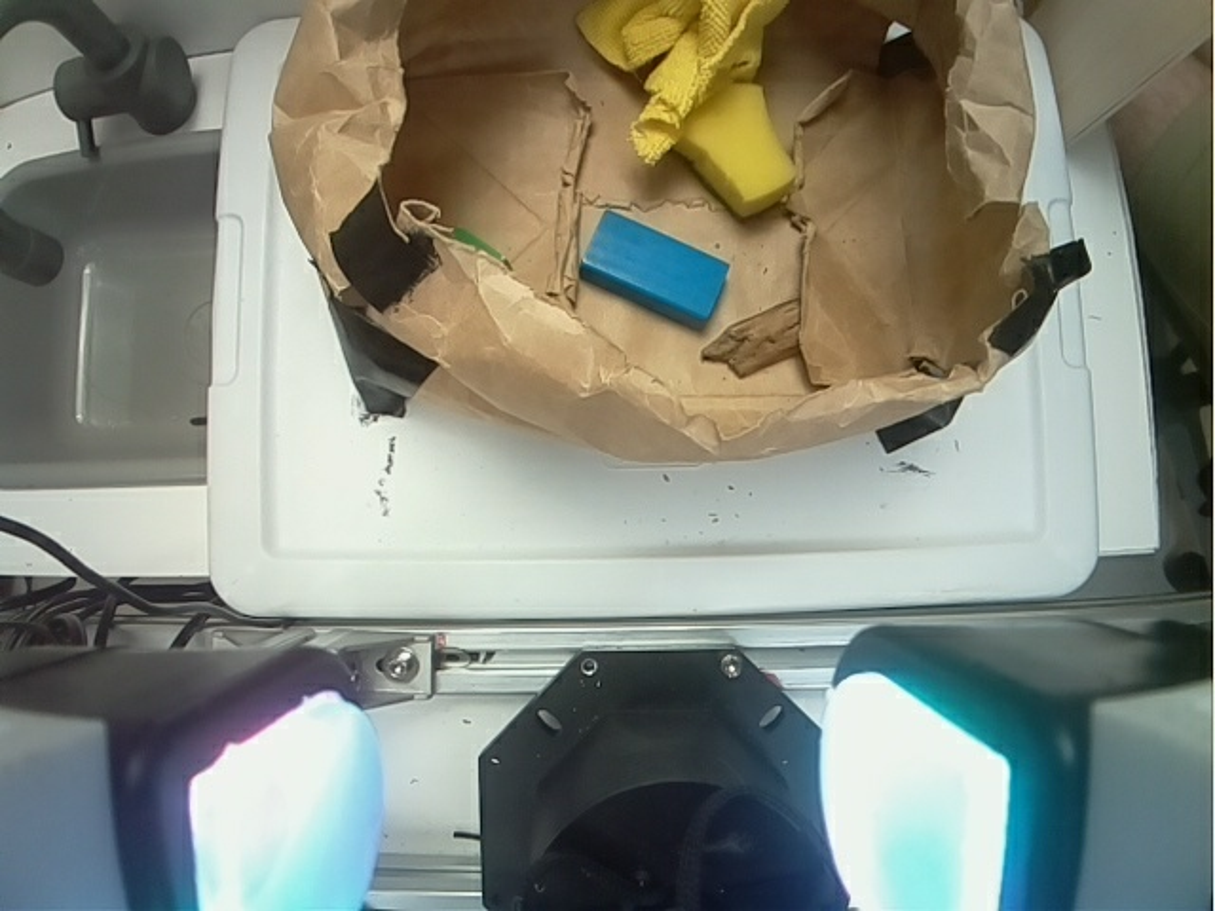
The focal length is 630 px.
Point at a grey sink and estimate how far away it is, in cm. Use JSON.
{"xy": [95, 323], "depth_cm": 38.8}
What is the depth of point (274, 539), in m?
0.285
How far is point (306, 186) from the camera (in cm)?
18.1
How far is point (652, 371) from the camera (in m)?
0.284
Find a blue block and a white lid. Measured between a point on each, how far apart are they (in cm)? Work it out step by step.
Blue block: pixel (655, 266), depth ≈ 27.0 cm
White lid: pixel (646, 522), depth ≈ 28.0 cm
Offset in the image plane ≈ 11.2 cm
Depth offset = 28.0 - 27.0 = 1.0 cm
Straight-line distance = √(offset in the image plane² + depth offset²) = √(11.2² + 1.0²) = 11.2 cm
